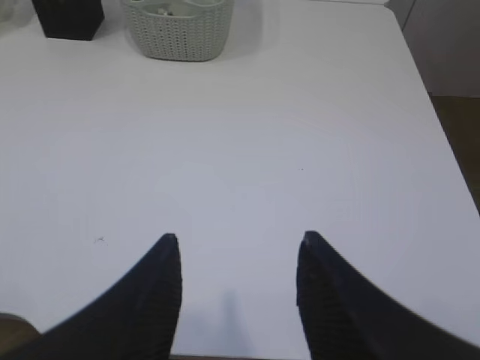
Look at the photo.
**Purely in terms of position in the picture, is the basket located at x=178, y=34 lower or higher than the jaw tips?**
higher

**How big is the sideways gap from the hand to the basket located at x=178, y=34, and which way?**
left by 3in

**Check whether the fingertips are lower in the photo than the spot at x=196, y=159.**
yes

